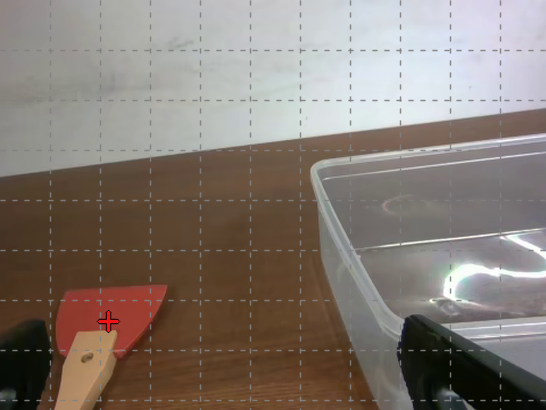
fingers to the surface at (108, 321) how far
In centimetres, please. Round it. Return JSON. {"estimate_cm": 24}
